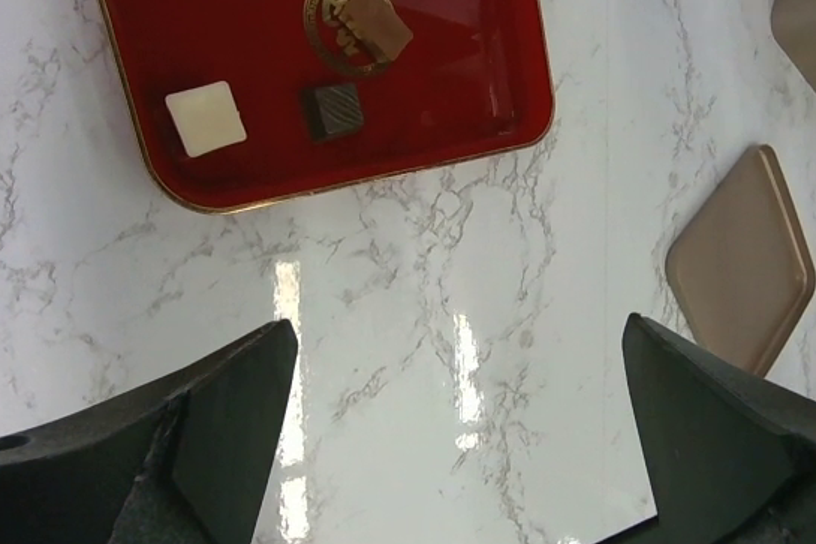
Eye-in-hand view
Seen through the back of a slide of this image, which side holds the white square at x=205, y=113, left or right?
Answer: Right
Of right or left, which half of the picture contains the white square at x=205, y=113?
Answer: Left
If a hook dragged the red tray at x=235, y=15 horizontally until it reached the nearer side edge of the picture, would it move left or right?
Answer: Left
